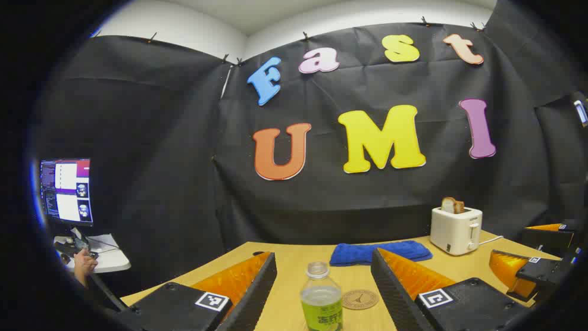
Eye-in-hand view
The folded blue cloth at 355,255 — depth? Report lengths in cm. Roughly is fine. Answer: ~53 centimeters
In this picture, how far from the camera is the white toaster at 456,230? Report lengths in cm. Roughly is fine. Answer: ~38 centimeters
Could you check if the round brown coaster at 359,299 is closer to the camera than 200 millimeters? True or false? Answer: false
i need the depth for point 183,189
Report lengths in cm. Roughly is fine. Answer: ~84 centimeters
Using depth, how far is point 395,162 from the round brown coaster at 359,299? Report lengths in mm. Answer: ~572 millimeters
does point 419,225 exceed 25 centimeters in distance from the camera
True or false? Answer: true
